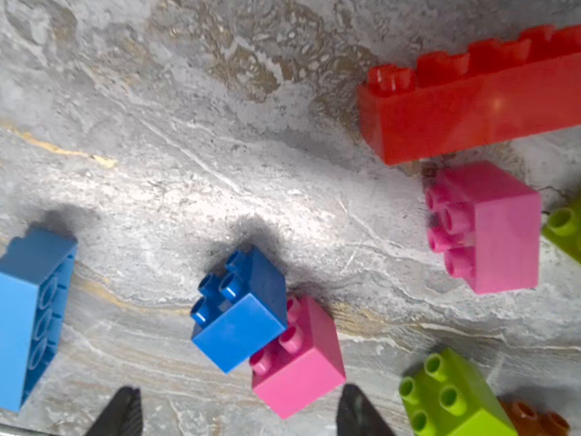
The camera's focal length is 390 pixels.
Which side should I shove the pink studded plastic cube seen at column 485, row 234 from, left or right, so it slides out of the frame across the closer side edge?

left

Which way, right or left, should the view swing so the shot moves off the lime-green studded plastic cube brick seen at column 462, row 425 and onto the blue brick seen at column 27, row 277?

left

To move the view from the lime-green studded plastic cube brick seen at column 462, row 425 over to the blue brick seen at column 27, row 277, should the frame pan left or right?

left

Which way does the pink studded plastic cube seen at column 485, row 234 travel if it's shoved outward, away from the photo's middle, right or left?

right

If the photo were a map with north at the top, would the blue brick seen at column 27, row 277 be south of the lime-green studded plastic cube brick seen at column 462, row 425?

no

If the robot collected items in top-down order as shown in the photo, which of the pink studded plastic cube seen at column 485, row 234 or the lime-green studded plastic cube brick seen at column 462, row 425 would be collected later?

the lime-green studded plastic cube brick

